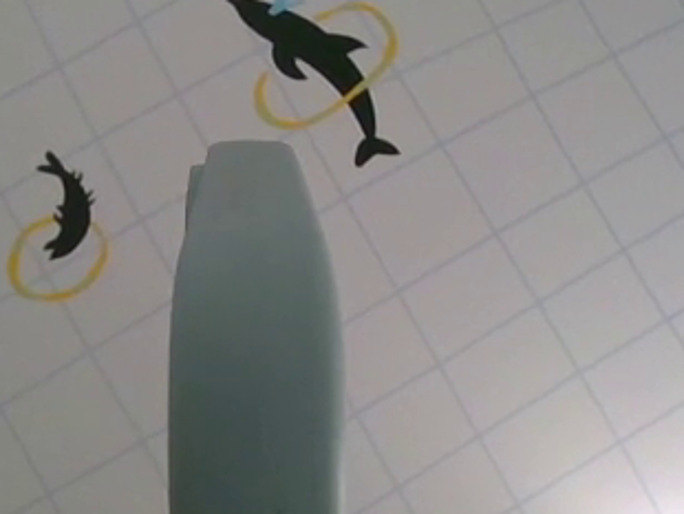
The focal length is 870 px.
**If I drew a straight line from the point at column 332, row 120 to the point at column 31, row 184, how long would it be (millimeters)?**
Somewhere around 248 mm.

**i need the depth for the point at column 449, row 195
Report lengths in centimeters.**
Estimated at 72.7 cm.

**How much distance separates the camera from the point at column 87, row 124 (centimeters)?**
Approximately 67.5 cm.

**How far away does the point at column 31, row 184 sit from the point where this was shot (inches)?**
Approximately 26.0 in.

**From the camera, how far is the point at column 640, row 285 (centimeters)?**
About 75.1 cm from the camera.

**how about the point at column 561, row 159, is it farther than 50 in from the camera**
Nope.

